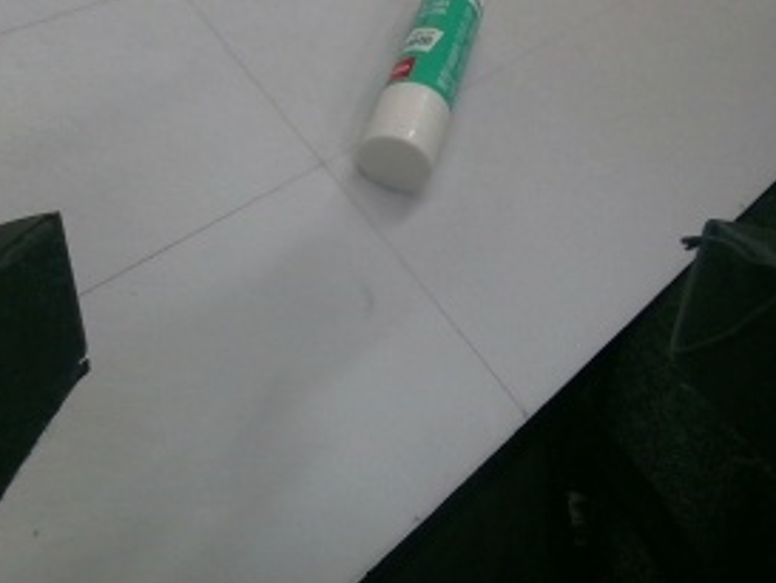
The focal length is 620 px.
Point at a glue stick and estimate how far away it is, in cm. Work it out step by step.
Pixel: (407, 123)
Edge pixels: (395, 61), (455, 86)
Size in the image = sqrt((455 - 395)^2 + (86 - 61)^2) = 65 px
True size ≈ 2.2 cm
Distance = focal length * true size / size in the image = 620 * 2.2 / 65 = 21.0 cm
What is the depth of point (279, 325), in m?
0.18
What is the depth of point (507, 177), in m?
0.23
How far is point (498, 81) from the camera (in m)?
0.25
